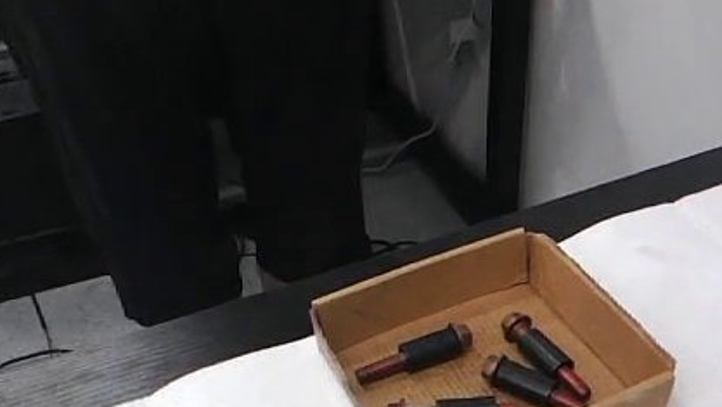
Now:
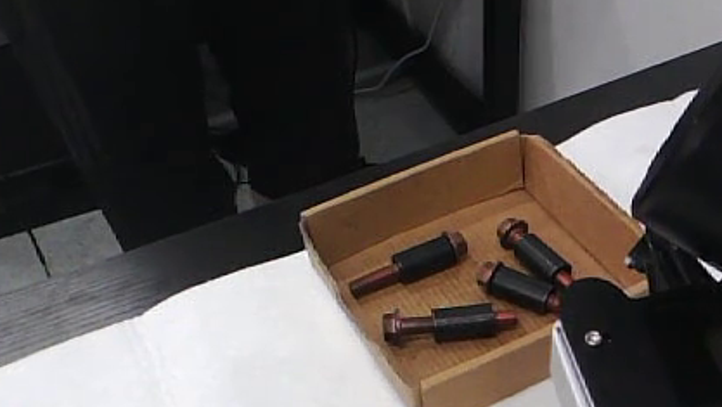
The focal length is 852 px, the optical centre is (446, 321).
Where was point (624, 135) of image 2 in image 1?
[626, 234]
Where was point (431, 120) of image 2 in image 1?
[436, 202]
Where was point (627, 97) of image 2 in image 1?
[631, 198]
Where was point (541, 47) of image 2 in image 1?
[543, 138]
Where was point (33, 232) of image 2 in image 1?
[36, 297]
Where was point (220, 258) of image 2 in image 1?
[230, 341]
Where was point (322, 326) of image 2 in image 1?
out of view
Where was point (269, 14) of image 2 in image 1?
[285, 101]
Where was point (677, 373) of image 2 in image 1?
moved
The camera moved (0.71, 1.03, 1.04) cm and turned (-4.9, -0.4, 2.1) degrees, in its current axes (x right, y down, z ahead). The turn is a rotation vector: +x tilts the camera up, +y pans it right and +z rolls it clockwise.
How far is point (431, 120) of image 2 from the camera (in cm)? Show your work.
Same point in image 1: (436, 202)
Lens distortion: small
Corrected for the turn = (436, 202) rotated by (4.9, 0.4, -2.1) degrees = (436, 127)
Parallax in y = 127 - 120 = 7 px, too small to triangulate
Depth by eye ~ 188.8 cm
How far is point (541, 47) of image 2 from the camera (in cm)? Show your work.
Same point in image 1: (543, 138)
Lens distortion: small
Corrected for the turn = (543, 138) rotated by (4.9, 0.4, -2.1) degrees = (543, 56)
Parallax in y = 56 - 47 = 9 px, too small to triangulate
Depth by eye ~ 148.3 cm
